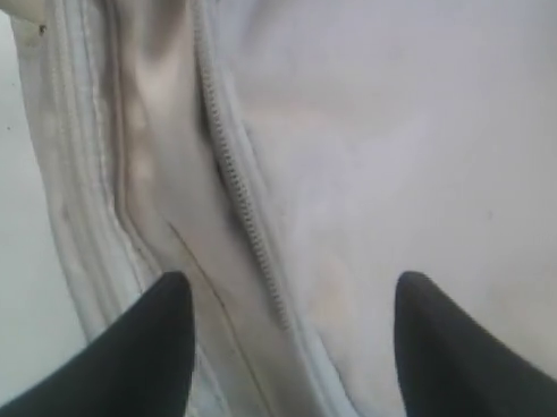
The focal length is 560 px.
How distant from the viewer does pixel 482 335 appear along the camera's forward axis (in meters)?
0.089

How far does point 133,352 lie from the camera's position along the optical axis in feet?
0.288

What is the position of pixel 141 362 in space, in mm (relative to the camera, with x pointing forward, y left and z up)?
(87, 21, -23)

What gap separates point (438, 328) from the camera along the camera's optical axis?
0.306 feet

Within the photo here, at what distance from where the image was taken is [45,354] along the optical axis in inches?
10.98

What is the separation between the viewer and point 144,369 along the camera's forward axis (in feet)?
0.290

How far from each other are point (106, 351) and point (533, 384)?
0.062 meters

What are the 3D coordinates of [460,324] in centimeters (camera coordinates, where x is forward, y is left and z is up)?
(9.4, -3.0, -1.9)

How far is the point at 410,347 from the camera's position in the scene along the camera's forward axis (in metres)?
0.109

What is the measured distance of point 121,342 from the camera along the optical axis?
0.297 ft

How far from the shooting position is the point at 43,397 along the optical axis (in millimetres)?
77

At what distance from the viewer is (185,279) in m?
0.114

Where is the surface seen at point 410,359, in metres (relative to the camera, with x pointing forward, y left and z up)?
(0.109, -0.025, -0.029)
